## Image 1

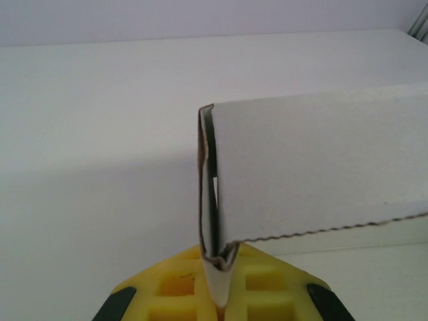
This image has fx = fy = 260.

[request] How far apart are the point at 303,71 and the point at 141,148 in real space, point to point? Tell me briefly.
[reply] Best guess: 314 millimeters.
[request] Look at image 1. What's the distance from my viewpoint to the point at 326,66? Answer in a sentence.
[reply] The camera is 468 millimeters from the point at 326,66.
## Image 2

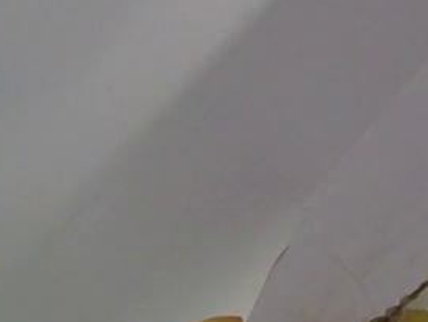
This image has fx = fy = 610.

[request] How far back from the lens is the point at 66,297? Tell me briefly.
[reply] Around 224 millimeters.
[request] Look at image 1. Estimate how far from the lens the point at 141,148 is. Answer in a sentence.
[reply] The depth is 281 millimeters.
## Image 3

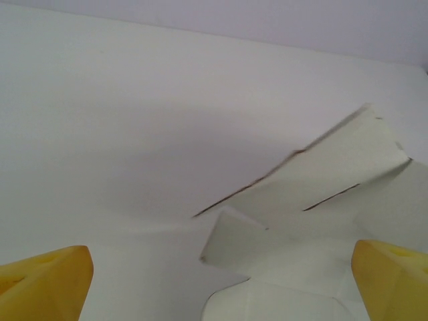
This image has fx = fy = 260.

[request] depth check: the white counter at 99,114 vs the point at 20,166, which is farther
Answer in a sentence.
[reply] My answer is the white counter at 99,114.
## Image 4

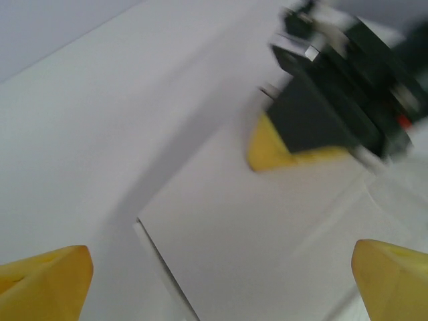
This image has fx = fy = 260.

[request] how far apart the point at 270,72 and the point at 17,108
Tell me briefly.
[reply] Estimated: 373 millimeters.
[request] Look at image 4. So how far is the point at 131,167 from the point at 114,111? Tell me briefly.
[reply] Straight line: 97 millimeters.
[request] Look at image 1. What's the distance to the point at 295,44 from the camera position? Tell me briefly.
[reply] Depth: 511 millimeters.
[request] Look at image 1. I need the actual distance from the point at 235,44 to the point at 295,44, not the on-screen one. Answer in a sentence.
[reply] That's roughly 124 millimeters.
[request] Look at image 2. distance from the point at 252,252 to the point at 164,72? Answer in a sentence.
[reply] It's about 71 millimeters.
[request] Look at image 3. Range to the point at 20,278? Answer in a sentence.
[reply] It's about 71 millimeters away.
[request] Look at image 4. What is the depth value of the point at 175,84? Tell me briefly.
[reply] Somewhere near 395 millimeters.
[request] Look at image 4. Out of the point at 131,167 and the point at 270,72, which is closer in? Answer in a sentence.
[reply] The point at 131,167 is in front.
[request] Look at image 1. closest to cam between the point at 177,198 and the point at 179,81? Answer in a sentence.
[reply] The point at 177,198 is closer to the camera.
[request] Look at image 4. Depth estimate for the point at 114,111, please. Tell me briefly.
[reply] Maybe 361 millimeters.
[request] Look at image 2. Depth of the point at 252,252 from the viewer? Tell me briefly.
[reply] 212 millimeters or so.
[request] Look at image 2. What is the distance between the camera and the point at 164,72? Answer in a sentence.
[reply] It's 225 millimeters away.
